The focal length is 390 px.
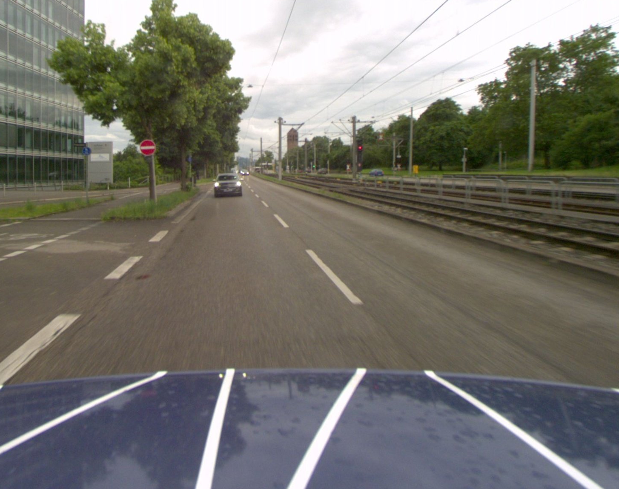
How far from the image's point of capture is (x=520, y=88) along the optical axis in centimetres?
4754

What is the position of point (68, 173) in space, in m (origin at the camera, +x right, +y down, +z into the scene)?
(-33.80, -9.38, 48.15)

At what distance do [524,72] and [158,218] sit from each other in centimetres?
5117

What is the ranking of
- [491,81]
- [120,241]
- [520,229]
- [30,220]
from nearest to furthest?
[120,241], [520,229], [30,220], [491,81]

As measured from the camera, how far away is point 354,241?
8.20 meters

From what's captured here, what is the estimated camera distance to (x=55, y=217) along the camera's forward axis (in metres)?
14.1

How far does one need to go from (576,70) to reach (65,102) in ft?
203

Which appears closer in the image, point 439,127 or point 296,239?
point 296,239

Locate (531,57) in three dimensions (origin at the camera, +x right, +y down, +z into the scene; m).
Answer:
(24.83, -21.66, 47.37)

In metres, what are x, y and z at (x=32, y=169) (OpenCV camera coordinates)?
(-33.70, -8.58, 40.95)

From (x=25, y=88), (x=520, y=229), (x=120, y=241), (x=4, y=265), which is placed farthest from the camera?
(x=25, y=88)

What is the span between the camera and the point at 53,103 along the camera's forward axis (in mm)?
43177

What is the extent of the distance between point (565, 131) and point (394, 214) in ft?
120

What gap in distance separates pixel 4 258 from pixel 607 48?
57.6 meters

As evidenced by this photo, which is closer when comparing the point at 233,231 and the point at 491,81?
the point at 233,231

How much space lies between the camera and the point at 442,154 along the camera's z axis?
8297 cm

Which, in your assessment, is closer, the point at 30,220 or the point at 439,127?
the point at 30,220

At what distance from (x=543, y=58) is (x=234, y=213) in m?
50.1

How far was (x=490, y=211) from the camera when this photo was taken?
13.5m

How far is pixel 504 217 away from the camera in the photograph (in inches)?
500

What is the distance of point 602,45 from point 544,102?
337 inches

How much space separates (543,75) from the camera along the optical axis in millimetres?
47813

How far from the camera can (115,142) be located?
34.3 m
